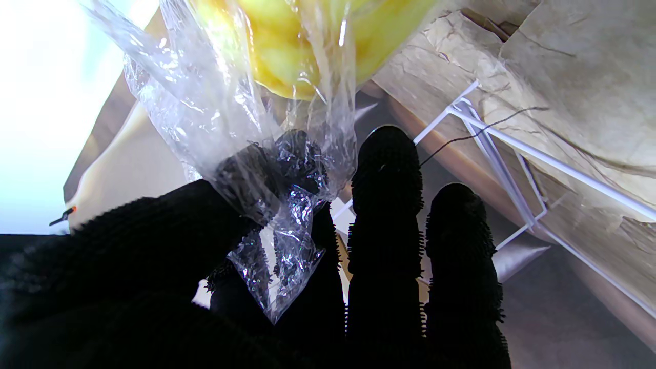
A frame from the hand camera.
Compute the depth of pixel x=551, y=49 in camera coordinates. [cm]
13 centimetres
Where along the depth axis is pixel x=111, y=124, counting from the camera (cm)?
99 centimetres
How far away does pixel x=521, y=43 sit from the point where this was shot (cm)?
14 centimetres
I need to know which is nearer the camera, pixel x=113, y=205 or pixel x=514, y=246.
pixel x=514, y=246
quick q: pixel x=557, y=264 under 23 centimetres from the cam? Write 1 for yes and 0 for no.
0
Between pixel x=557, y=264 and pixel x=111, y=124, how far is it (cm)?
130 centimetres
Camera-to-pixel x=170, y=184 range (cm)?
79 centimetres
